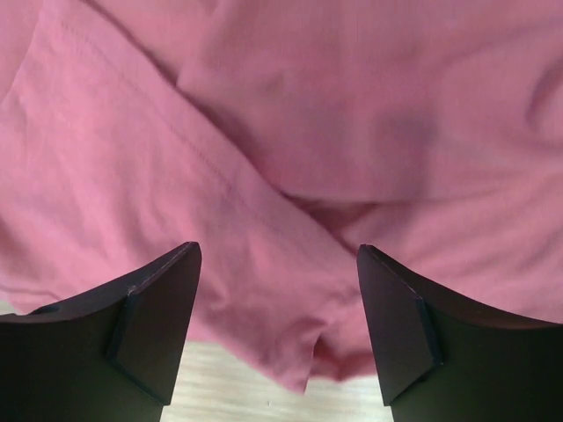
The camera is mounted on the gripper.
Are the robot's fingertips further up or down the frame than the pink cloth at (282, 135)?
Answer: down
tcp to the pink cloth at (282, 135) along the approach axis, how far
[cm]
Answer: 4.4
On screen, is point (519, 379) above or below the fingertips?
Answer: below
